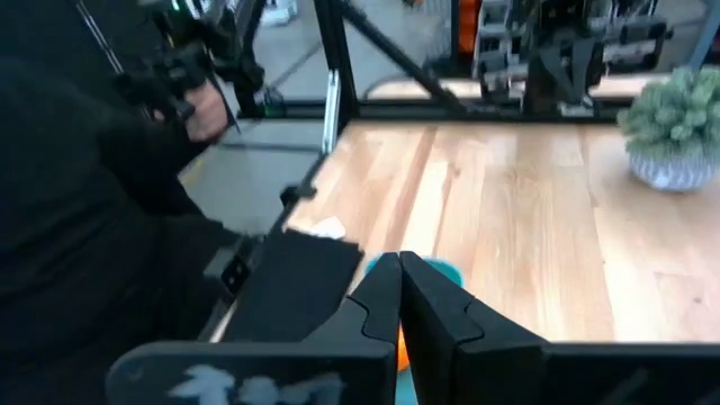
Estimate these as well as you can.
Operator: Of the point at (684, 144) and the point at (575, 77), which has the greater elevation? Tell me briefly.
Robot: Of the point at (684, 144) and the point at (575, 77), the point at (575, 77) is higher.
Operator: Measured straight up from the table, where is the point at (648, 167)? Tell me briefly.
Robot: The point at (648, 167) is 3.6 centimetres above the table.
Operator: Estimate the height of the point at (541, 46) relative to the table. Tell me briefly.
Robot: Measured up from the table, the point at (541, 46) is at 19.8 centimetres.
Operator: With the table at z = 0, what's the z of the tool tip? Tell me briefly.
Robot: To bring its tips level with the table, the hand must descend 27.6 centimetres.
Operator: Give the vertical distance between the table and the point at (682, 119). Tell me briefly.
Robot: The point at (682, 119) is 10.8 centimetres above the table.
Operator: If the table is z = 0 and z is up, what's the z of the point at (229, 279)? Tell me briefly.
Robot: Measured up from the table, the point at (229, 279) is at 3.2 centimetres.
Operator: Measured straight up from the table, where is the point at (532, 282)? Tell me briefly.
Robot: Measured up from the table, the point at (532, 282) is at 0.0 centimetres.
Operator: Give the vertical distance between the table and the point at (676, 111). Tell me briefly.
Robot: Measured up from the table, the point at (676, 111) is at 11.3 centimetres.
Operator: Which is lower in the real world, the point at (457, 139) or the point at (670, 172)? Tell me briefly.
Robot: The one that's lower is the point at (457, 139).
